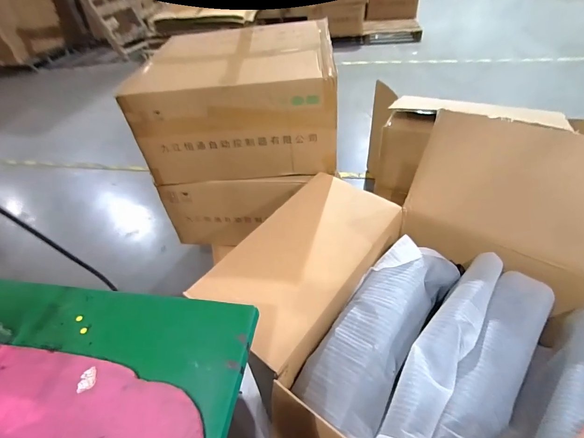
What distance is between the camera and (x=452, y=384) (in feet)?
1.906

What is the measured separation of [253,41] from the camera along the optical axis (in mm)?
1066

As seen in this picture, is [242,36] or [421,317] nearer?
[421,317]

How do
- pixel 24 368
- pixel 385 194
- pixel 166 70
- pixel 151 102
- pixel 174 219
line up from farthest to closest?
pixel 385 194 > pixel 174 219 > pixel 166 70 > pixel 151 102 > pixel 24 368

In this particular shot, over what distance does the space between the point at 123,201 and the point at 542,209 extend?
6.650ft

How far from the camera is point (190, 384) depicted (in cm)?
32.6

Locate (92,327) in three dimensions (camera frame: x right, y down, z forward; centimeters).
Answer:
(-23.2, 12.6, 38.4)

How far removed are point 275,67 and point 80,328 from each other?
0.729 metres

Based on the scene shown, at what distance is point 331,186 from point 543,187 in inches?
18.48

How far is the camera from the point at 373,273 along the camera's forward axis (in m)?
0.762

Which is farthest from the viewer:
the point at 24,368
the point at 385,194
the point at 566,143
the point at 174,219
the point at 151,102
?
the point at 385,194

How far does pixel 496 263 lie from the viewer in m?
0.740

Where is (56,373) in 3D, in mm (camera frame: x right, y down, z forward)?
(-234, 154, 329)

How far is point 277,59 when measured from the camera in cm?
89.5

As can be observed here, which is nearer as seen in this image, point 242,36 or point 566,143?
point 566,143

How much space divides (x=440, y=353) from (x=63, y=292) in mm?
614

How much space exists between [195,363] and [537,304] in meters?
0.714

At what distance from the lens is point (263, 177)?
0.962m

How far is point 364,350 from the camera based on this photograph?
0.623 m

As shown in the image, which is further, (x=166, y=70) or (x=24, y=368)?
(x=166, y=70)

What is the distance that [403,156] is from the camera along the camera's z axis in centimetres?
121.8

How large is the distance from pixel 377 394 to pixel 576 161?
60.4cm

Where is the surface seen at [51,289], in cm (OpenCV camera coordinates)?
(-31.1, 9.2, 42.7)
